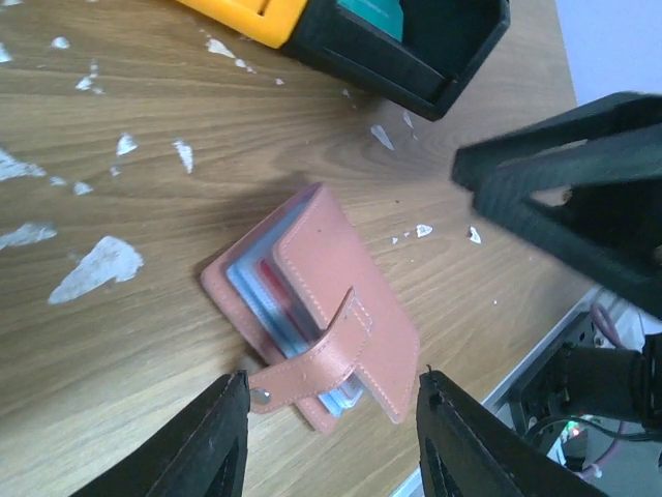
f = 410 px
Q: distance camera the point at <525, 267>
Give it in m. Number only.
A: 0.383
Q: Please determine whether the point at <158, 114> is closer to the camera than the point at <44, 290>. Write 1 for yes and 0 for no.
A: 0
Q: How much farther into the scene does the point at <180, 335> lie than the point at <199, 446>, in m? Number only.
A: 0.104
Q: What distance separates the point at <525, 267> from the point at <180, 335>, in m? Number only.
A: 0.329
Q: Checking: how far is the point at <199, 446> from the point at <482, 475>, in m? Number only.
A: 0.045
